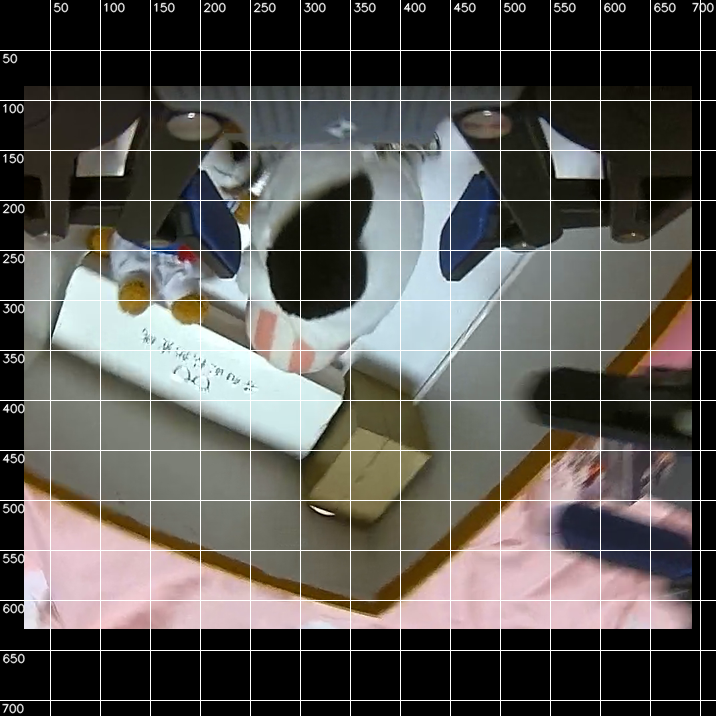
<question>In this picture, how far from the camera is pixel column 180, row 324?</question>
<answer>roughly 9.3 inches</answer>
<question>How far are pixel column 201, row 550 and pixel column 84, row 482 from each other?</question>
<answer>roughly 2.4 inches</answer>
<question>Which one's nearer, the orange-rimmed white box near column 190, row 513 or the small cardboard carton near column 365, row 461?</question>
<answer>the orange-rimmed white box</answer>
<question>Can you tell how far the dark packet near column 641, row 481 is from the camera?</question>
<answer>roughly 10.6 inches</answer>
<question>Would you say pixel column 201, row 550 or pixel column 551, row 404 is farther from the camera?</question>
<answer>pixel column 201, row 550</answer>
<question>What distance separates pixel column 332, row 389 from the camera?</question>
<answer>roughly 10.4 inches</answer>
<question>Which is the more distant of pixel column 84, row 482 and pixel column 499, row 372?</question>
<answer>pixel column 499, row 372</answer>
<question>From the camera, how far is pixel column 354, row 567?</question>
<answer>roughly 9.5 inches</answer>
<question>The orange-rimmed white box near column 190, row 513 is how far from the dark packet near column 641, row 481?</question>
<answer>roughly 10.4 inches</answer>
